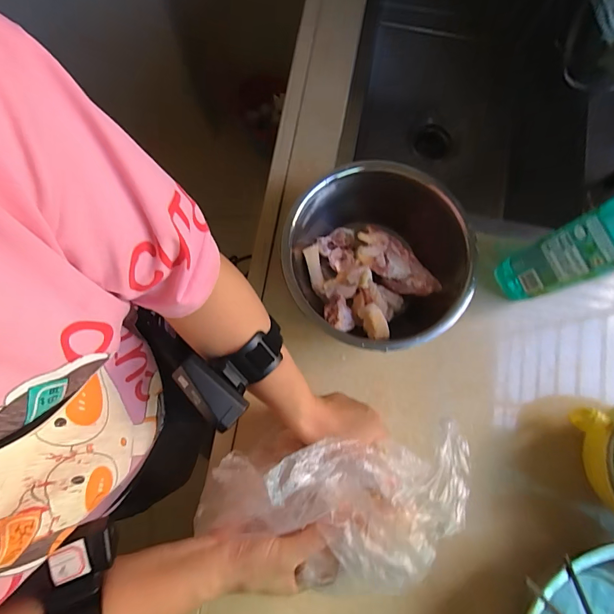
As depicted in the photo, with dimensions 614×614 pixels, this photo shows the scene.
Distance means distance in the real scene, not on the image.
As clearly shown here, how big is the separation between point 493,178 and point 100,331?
0.92 metres

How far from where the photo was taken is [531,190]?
0.86 meters

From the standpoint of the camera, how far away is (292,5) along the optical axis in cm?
102.7

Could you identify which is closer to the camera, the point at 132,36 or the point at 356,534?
the point at 356,534

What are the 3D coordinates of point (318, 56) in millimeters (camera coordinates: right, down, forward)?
(17, -361, 542)

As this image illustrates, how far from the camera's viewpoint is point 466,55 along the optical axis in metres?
0.81

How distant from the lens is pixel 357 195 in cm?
46.9

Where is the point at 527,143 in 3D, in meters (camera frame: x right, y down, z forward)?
(0.489, -0.363, 0.833)

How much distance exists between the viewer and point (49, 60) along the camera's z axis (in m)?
0.19

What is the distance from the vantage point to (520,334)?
134.9 centimetres

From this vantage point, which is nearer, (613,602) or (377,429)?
(377,429)

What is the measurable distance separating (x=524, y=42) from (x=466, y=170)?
256mm

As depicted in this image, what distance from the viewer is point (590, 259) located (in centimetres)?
35.3

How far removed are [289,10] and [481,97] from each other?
602 mm

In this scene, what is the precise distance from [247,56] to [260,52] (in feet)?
0.18

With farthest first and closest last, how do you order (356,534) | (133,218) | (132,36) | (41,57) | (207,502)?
(132,36), (207,502), (356,534), (133,218), (41,57)

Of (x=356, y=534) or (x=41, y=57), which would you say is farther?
(x=356, y=534)

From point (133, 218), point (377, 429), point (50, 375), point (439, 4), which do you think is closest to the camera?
point (50, 375)

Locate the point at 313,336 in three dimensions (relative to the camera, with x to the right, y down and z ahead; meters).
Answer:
(0.009, 0.039, 0.481)

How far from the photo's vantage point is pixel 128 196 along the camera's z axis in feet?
0.78

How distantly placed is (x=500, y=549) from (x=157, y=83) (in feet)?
5.27

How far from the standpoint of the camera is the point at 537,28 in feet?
2.42

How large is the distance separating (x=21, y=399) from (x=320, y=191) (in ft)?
1.12
